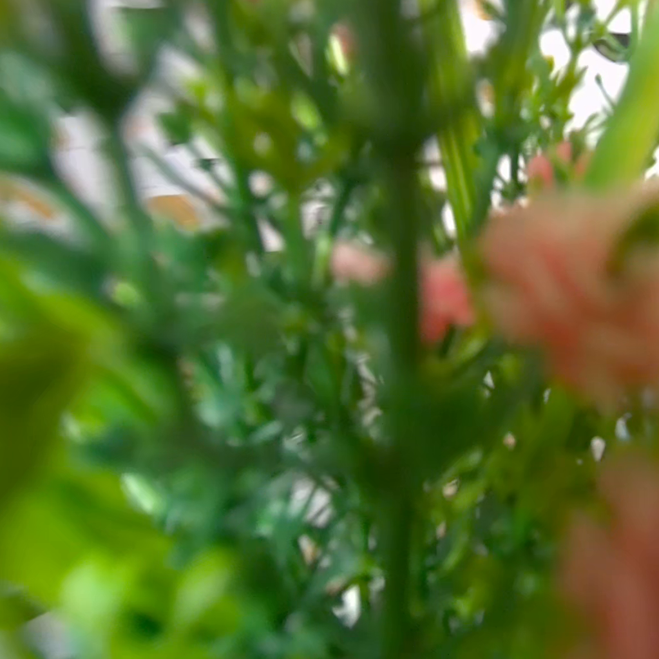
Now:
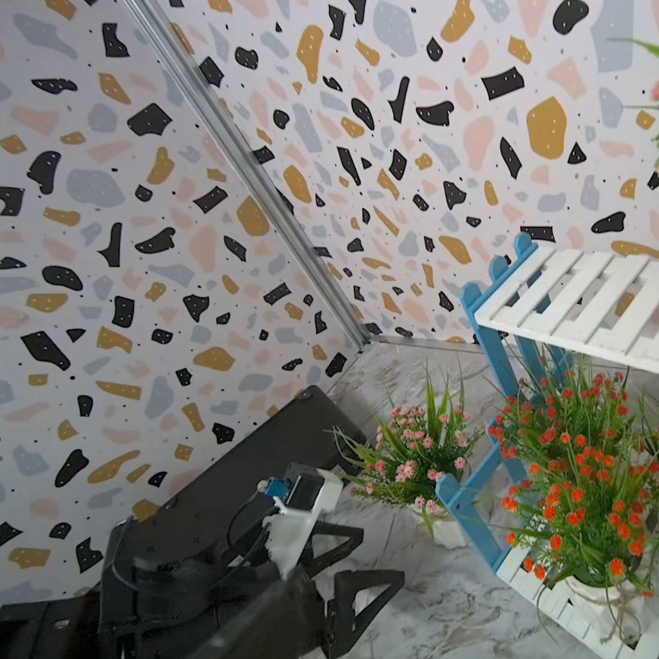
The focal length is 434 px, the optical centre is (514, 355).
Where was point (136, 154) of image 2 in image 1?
out of view
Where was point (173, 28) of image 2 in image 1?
out of view
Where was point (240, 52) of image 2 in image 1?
out of view
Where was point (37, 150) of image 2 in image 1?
out of view
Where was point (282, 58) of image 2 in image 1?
out of view
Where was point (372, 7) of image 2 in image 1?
out of view
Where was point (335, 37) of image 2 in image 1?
out of view
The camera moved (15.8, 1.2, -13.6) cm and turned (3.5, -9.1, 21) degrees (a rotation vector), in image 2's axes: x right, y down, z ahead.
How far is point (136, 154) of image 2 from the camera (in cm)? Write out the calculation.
Same point in image 1: out of view, so can't triangulate
Depth by eye ≈ 65.6 cm
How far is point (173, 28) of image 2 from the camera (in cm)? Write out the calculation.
Same point in image 1: out of view, so can't triangulate
Depth by eye ≈ 65.8 cm
